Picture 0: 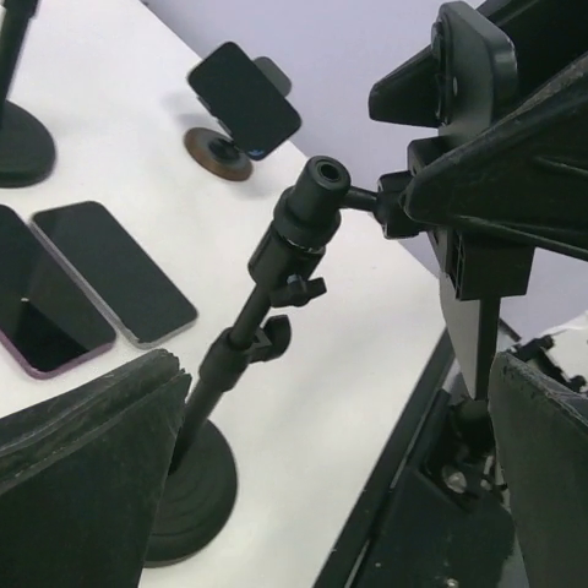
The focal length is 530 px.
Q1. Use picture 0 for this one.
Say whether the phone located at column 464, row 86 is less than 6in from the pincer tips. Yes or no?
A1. yes

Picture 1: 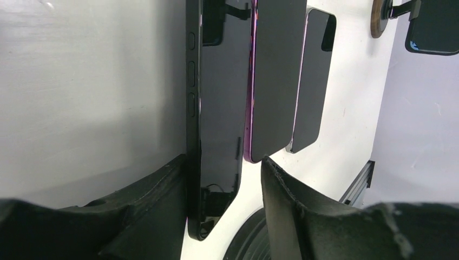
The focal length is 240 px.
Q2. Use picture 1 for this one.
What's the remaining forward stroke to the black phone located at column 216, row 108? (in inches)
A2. around 0.5in

